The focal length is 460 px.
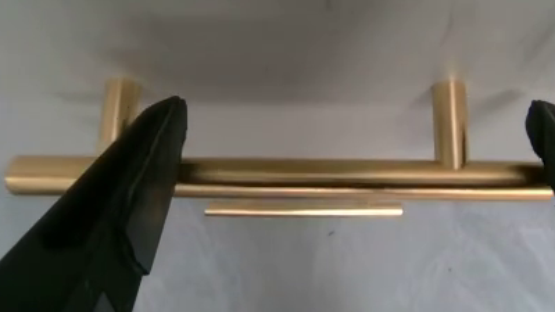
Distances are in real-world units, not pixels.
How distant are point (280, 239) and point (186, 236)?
0.341ft

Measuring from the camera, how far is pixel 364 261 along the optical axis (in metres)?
0.500

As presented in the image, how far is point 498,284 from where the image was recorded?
1.588 feet

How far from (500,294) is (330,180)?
0.436 m

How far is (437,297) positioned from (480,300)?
0.047 m

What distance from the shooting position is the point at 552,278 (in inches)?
18.91

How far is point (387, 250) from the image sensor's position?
0.500 m

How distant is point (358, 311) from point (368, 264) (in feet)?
0.164

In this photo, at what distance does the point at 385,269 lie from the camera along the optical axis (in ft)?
1.630

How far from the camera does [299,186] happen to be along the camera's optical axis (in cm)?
13.9

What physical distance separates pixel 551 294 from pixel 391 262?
179mm

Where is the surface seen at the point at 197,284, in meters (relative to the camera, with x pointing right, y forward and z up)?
(-0.084, 0.512, -0.138)

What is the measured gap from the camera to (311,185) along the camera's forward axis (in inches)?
5.47

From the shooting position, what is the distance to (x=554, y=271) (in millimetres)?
481

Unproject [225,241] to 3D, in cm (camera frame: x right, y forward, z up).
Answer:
(-5.5, 51.8, -9.4)

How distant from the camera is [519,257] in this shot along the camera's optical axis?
486 mm

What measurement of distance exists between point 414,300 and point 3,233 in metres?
0.457

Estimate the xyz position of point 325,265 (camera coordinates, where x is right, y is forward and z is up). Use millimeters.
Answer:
(54, 503, -119)
